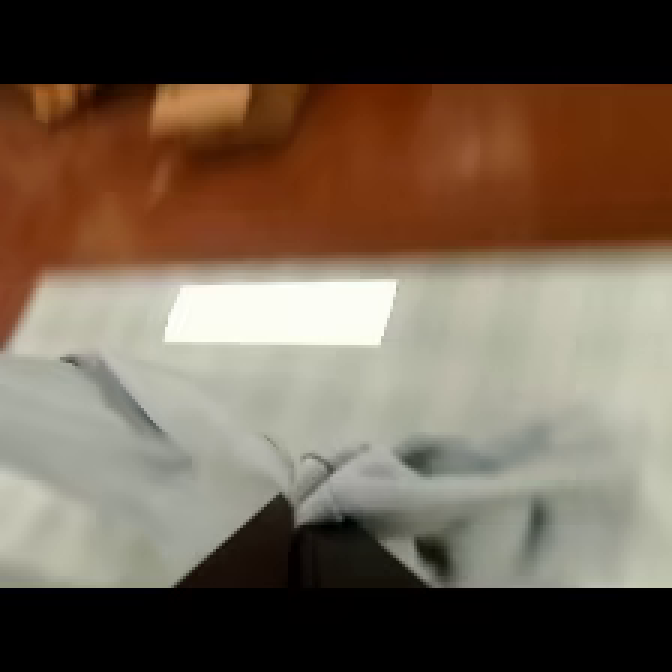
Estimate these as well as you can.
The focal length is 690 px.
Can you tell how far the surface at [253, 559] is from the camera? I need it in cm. 14.4 cm
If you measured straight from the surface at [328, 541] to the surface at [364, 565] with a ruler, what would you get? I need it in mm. 15 mm
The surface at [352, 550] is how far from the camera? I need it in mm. 149 mm
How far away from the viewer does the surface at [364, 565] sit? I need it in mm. 141 mm
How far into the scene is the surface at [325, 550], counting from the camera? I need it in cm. 15.0 cm
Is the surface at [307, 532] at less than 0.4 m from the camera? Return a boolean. True
